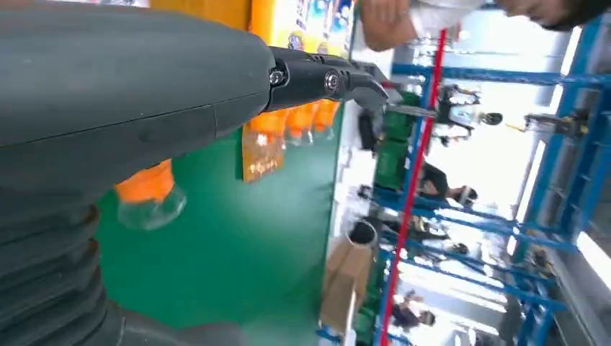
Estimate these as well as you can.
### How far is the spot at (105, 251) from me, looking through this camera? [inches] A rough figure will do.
12

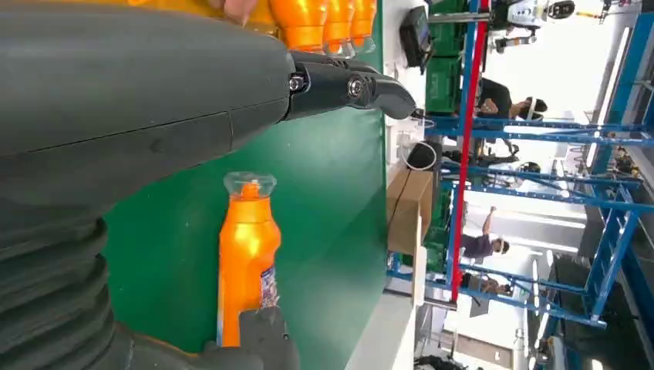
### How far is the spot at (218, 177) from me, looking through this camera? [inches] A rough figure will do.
16

